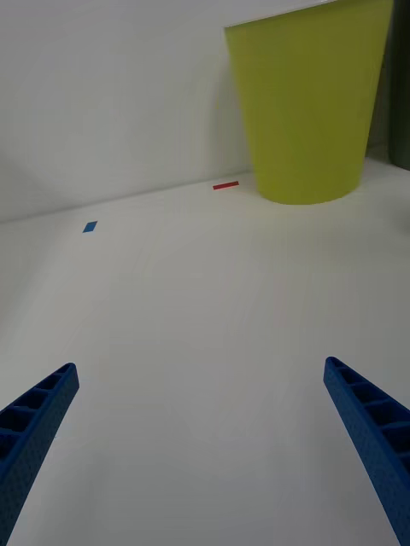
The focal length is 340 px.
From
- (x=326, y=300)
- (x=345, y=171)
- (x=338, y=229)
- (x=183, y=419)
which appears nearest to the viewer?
(x=183, y=419)

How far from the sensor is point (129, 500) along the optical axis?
0.685ft

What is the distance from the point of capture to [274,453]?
21.5 centimetres

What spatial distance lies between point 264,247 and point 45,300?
0.279 meters

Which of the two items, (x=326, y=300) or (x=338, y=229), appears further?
(x=338, y=229)

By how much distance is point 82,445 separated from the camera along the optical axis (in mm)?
246

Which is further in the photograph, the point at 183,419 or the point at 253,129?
the point at 253,129

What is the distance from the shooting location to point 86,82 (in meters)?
0.527

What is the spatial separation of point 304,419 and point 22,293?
0.382 m

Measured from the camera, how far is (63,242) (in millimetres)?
546

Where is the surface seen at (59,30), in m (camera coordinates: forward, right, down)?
(0.486, -0.211, -0.358)

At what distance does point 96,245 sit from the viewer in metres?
0.513

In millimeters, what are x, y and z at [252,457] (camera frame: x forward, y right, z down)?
(215, 31, 118)

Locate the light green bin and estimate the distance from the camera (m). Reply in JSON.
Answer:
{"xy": [306, 102], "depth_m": 0.396}

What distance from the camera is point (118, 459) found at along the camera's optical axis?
232mm

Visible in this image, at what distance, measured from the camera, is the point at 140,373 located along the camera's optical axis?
29.1 cm

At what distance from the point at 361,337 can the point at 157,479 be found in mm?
188

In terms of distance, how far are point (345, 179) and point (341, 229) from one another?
9.9cm
